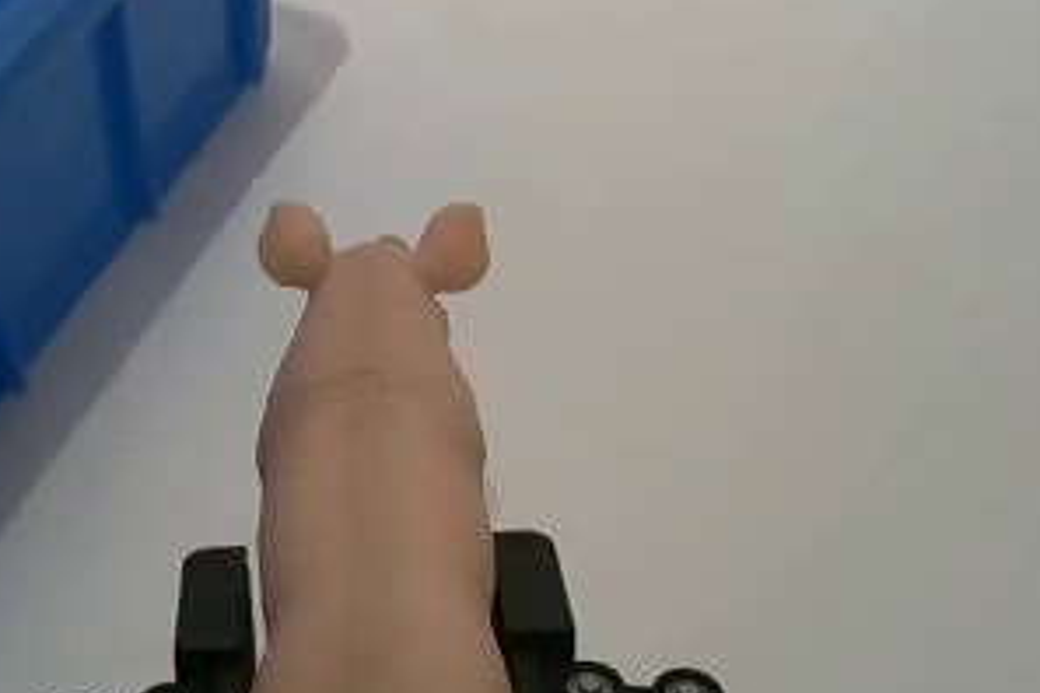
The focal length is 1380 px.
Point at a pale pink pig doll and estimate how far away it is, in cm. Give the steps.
Pixel: (372, 449)
Endpoints: (257, 540), (491, 540)
Size in pixels = 491 − 257 = 234 px
True size ≈ 2.7 cm
Depth = focal length × true size ÷ size in pixels = 1380 × 2.7 ÷ 234 = 15.9 cm
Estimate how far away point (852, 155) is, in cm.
29.3
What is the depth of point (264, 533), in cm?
16.4
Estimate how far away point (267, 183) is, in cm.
28.6
